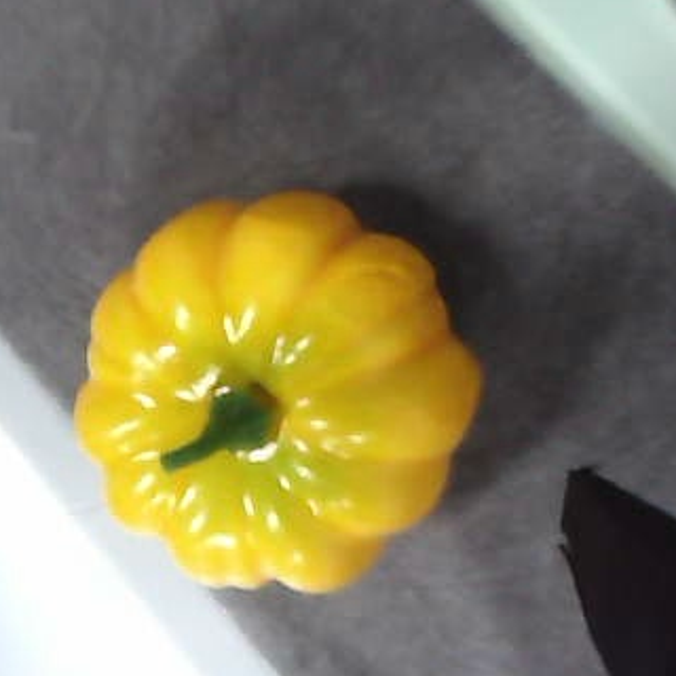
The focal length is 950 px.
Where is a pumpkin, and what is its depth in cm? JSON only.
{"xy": [275, 383], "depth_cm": 18.1}
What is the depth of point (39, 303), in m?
0.255
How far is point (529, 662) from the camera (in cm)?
21.7
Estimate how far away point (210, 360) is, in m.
0.187
